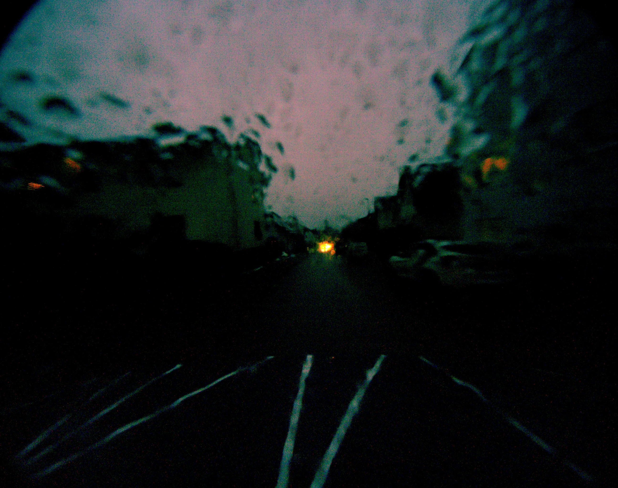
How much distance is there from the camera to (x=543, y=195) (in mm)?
6722

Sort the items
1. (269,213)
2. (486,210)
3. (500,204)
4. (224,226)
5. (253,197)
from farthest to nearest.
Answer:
(269,213), (253,197), (224,226), (486,210), (500,204)

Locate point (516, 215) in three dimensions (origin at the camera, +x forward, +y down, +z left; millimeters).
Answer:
(7649, -1080, -7266)

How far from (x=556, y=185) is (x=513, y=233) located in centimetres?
194

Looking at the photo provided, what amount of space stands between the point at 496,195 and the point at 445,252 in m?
5.16

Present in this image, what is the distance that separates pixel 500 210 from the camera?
8.29 metres

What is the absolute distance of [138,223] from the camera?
10789mm

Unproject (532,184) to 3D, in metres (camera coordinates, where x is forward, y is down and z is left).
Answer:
(7.07, -2.01, -7.24)

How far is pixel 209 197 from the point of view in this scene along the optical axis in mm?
10703

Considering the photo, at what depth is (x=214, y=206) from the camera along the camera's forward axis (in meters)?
11.2

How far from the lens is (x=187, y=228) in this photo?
10.6 meters

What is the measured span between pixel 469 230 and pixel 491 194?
1856mm

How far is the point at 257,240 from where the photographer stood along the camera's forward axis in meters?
17.9

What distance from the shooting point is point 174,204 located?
10.6 metres

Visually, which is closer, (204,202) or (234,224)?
(204,202)

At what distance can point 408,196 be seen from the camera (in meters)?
20.1

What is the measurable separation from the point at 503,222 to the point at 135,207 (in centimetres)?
1627

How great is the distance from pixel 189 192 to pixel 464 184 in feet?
42.8

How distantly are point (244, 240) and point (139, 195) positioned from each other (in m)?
6.20

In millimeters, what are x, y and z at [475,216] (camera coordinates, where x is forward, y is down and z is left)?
(9597, -1306, -7318)

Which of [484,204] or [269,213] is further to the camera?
[269,213]

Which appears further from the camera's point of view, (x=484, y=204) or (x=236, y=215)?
(x=236, y=215)

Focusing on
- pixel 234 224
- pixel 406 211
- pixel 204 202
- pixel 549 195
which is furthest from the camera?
pixel 406 211
